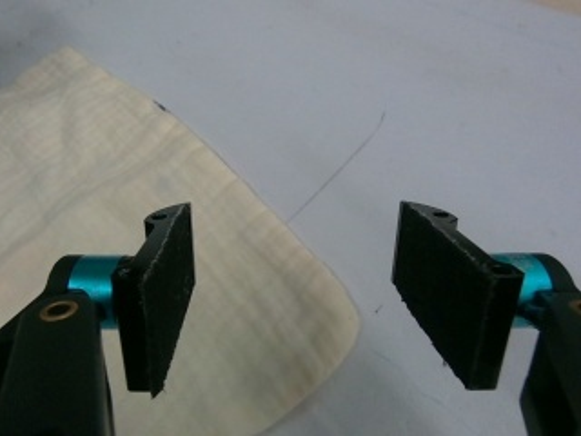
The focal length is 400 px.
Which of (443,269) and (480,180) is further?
(480,180)

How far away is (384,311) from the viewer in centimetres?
15.4

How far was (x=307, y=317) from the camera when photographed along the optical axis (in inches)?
6.18

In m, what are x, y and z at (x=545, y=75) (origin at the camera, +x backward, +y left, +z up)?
(-0.199, -0.121, 0.068)

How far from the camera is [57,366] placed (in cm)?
5.0

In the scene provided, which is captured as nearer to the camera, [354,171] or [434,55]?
[354,171]

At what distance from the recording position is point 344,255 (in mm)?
168

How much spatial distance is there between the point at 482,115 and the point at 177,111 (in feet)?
0.524

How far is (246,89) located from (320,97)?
0.044 metres

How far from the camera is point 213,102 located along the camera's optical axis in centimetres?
22.5

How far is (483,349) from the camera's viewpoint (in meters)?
0.074

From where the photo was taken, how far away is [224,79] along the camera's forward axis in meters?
0.234

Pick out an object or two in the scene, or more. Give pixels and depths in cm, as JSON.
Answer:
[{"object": "cloth", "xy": [35, 202], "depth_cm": 20.7}]

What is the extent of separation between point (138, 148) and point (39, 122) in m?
0.084

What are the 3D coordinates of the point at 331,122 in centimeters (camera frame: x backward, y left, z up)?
(-20.4, -2.0, 4.9)

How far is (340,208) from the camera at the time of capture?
17.9 centimetres

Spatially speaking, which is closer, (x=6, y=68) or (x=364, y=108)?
(x=364, y=108)

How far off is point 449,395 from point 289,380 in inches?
2.14
